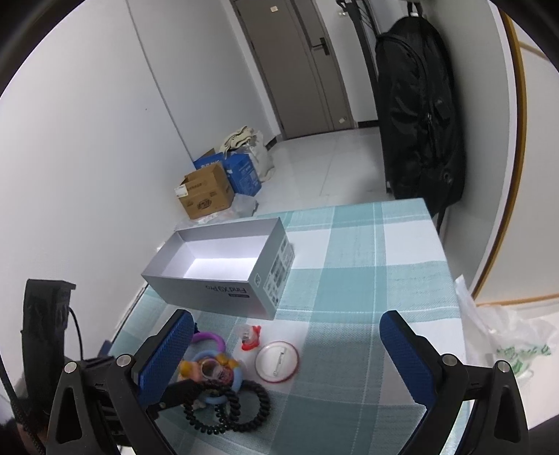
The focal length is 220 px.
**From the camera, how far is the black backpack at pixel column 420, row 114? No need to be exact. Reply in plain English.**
Along the camera's viewing axis, the black backpack at pixel column 420, row 114 is 30 centimetres out.

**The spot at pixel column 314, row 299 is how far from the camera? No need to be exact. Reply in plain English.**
Looking through the camera, the spot at pixel column 314, row 299 is about 22 centimetres away.

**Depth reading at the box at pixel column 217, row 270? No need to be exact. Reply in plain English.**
From the viewpoint of this photo, the box at pixel column 217, row 270 is 31 centimetres away.

